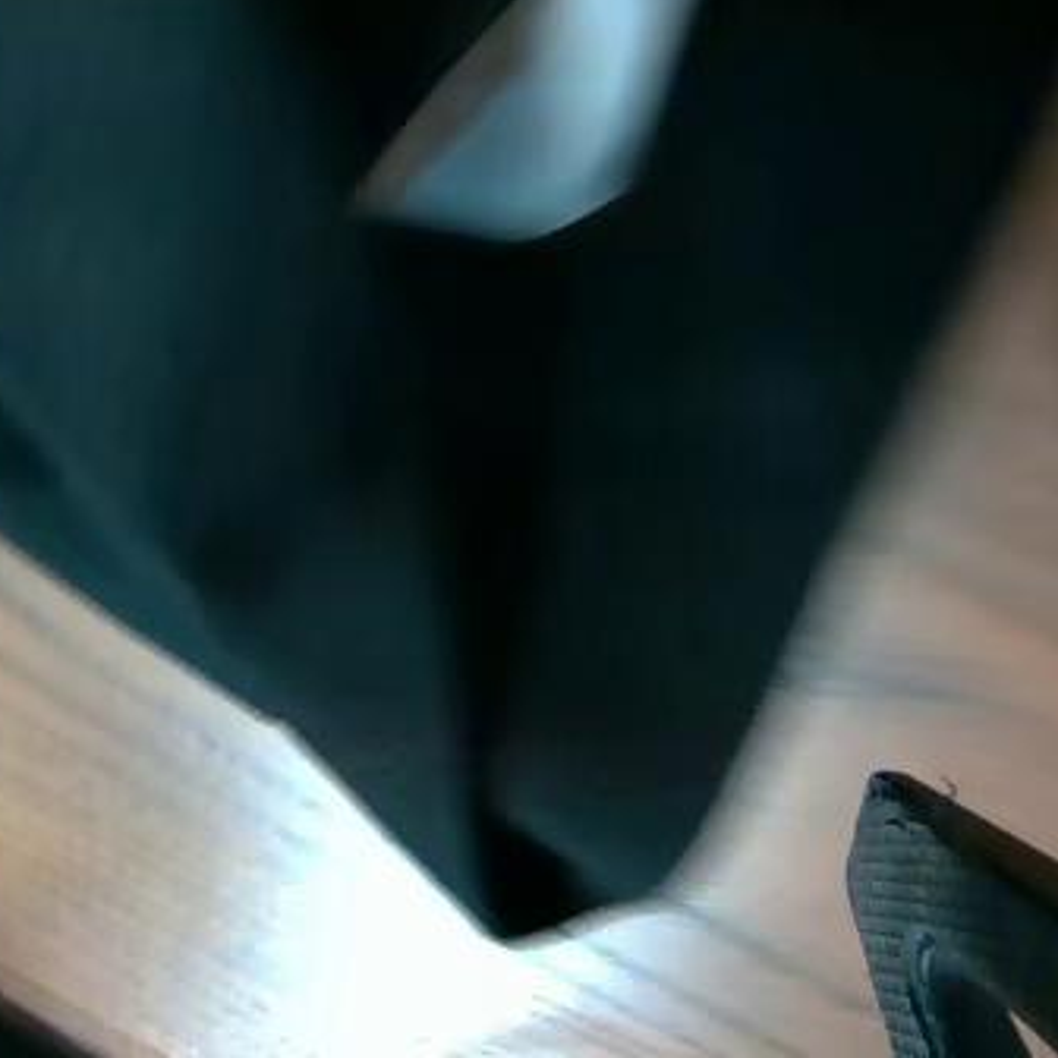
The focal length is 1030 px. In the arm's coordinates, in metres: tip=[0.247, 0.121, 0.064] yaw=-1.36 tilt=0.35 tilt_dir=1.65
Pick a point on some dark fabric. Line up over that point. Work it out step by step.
Dark fabric: pixel (439, 470)
Where the gripper would land: (562, 542)
Error right in the image: about -0.019 m
Error up in the image: about 0.012 m
Image right, in the arm's axes = (cos(yaw), sin(yaw)) = (cos(-1.36), sin(-1.36)) = (0.209, -0.978)
Image up, in the arm's axes = (-sin(yaw), cos(yaw)) = (0.978, 0.209)
Move = error right * image right + error up * image up = -0.019 * (0.209, -0.978) + 0.012 * (0.978, 0.209) = (0.008, 0.021) m
New position = tip + move = (0.247, 0.121) + (0.008, 0.021) = (0.255, 0.142) m
Length of the move = sqrt(0.008^2 + 0.021^2) = 0.022 m
Lined up to begin with (within 0.02 m)? 0.022 >= 0.02, so no
